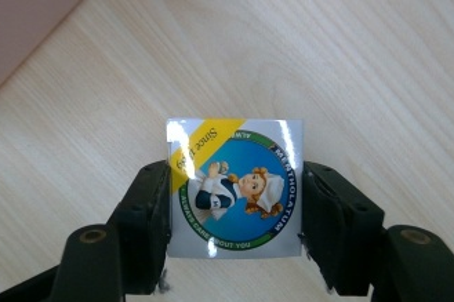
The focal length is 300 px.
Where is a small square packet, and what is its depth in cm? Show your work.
Pixel: (235, 160)
Edge pixels: (235, 119), (235, 257)
Apparent size = 257 - 119 = 138 px
Actual size: about 4.5 cm
Depth = focal length * actual size / apparent size = 300 * 4.5 / 138 = 9.8 cm
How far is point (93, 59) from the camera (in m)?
0.184
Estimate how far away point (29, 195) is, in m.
0.190
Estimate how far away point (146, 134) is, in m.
0.187
